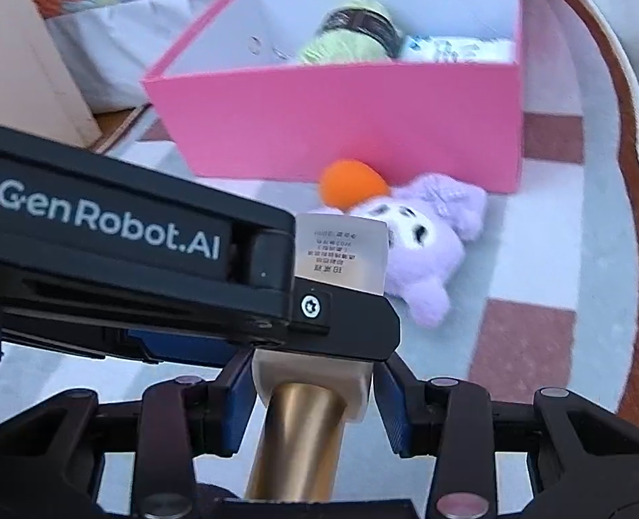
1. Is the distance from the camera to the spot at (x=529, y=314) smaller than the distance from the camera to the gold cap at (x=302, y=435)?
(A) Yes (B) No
B
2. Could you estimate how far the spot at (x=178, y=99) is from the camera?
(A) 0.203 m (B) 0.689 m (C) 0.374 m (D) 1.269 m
C
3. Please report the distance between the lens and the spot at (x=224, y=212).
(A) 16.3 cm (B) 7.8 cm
B
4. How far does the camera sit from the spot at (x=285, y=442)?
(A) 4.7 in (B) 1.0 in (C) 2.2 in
A
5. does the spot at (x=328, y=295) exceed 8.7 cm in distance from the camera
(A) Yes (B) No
A
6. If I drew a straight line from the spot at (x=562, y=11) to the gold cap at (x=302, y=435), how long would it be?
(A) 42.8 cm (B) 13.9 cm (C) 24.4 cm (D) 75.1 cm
A
